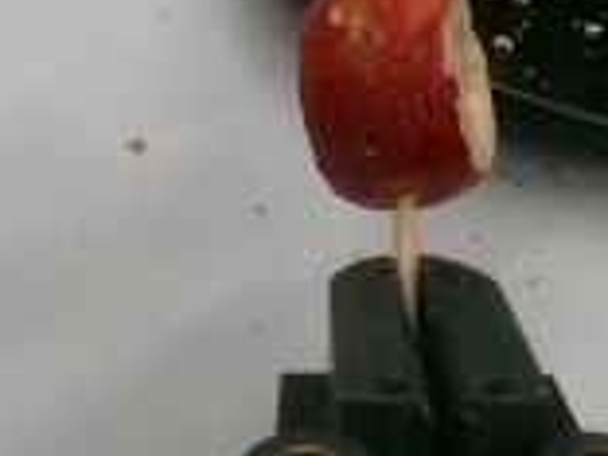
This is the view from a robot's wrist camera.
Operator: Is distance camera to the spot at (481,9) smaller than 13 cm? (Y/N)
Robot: N.
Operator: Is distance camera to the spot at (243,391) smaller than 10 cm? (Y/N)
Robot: N.
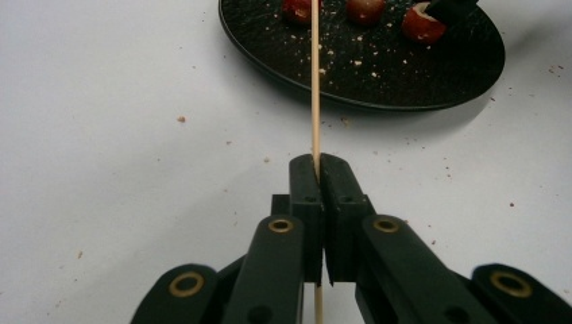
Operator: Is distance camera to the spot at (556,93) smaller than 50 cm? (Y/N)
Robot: Y.
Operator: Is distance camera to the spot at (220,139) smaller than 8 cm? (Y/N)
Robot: N.
